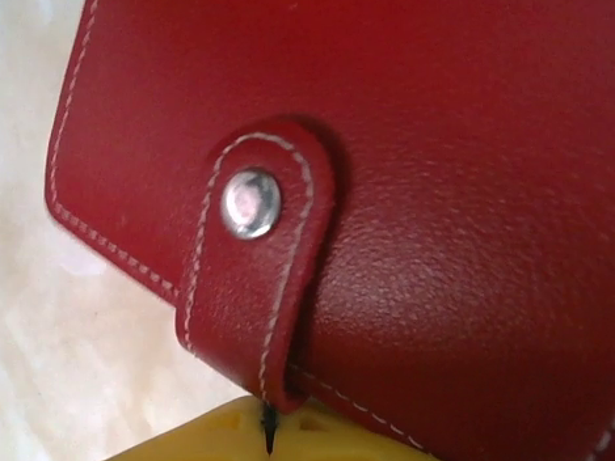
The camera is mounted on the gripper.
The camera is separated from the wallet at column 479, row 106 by 63 millimeters.
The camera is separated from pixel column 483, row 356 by 66 millimeters.
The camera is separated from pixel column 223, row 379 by 102 millimeters.
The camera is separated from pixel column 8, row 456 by 132 millimeters.
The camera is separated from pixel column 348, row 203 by 70 millimeters.
